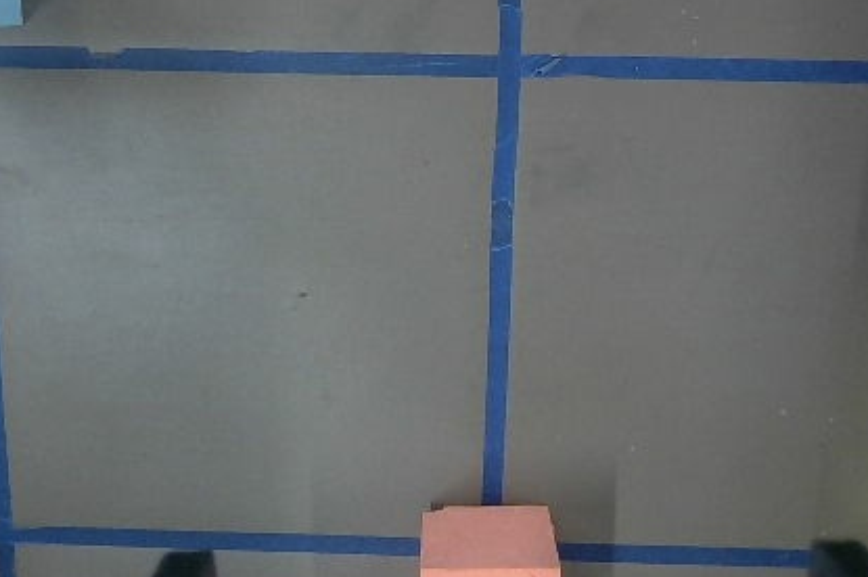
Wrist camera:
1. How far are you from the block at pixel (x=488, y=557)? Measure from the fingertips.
0.277 meters
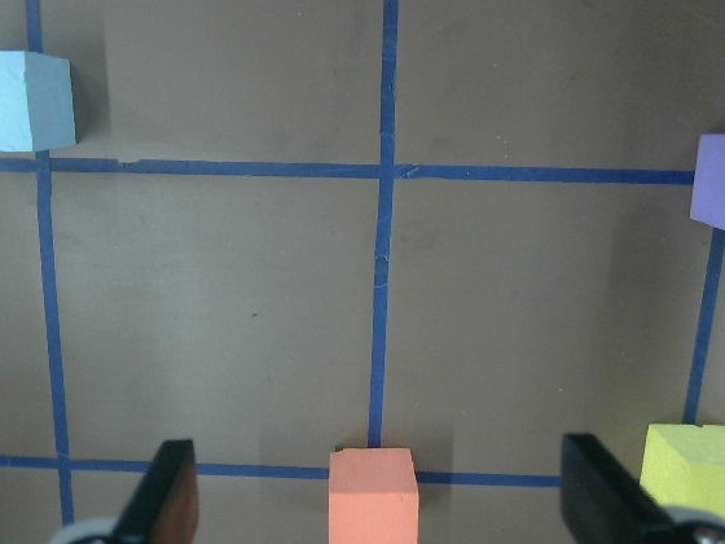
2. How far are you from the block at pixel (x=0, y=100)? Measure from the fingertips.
0.323 meters
